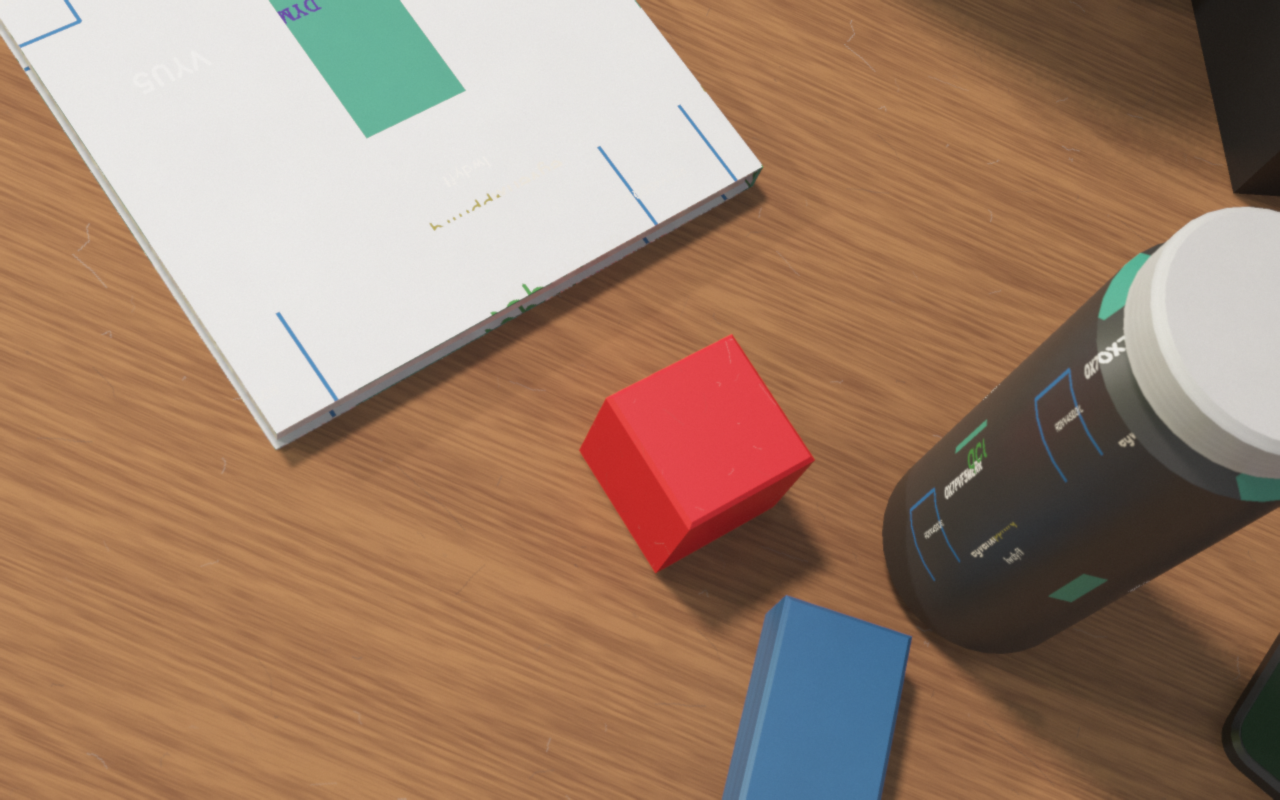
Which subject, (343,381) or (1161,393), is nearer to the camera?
(1161,393)

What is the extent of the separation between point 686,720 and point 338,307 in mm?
142

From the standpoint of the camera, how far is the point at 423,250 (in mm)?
449

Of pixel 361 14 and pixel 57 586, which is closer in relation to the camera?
pixel 57 586

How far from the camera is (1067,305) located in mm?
503

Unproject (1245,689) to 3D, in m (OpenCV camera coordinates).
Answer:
(0.170, 0.081, 0.463)

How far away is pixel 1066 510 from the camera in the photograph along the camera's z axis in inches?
14.36

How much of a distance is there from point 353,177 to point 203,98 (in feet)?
0.15

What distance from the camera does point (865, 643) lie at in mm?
423

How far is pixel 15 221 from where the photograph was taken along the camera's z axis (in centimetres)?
44.0

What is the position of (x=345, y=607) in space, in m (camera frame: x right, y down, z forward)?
(-0.075, 0.053, 0.419)

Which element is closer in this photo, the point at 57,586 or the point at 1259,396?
the point at 1259,396

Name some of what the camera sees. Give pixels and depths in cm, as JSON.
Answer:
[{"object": "cube", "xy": [694, 452], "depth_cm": 41.3}]

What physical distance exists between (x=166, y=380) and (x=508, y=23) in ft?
0.48

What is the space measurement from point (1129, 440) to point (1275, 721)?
16.4cm

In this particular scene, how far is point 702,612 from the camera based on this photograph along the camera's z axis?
17.31 inches

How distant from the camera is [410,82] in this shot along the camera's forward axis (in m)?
0.47

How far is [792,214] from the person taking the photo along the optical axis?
49.4cm
